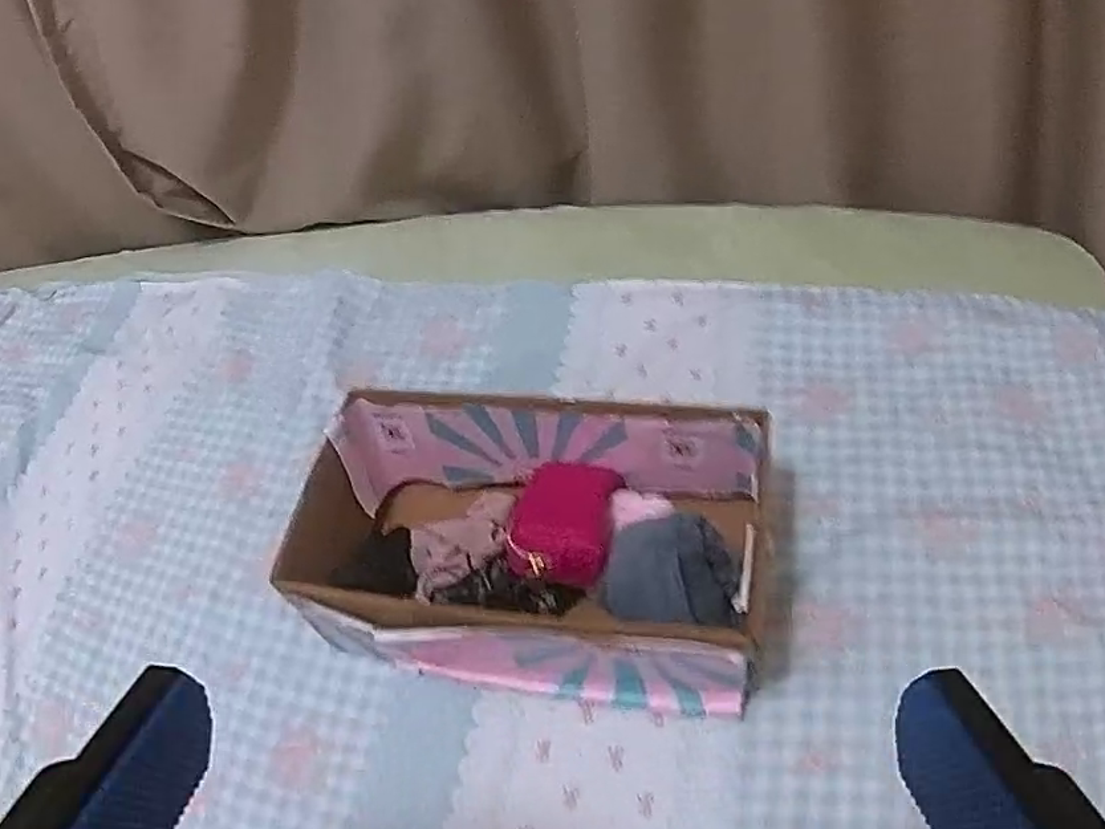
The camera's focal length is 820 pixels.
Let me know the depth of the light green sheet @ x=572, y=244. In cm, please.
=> 85.3
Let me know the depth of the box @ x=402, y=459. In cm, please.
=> 64.8
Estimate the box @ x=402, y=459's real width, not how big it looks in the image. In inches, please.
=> 8.0
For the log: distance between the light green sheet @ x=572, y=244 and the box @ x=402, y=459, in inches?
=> 13.3
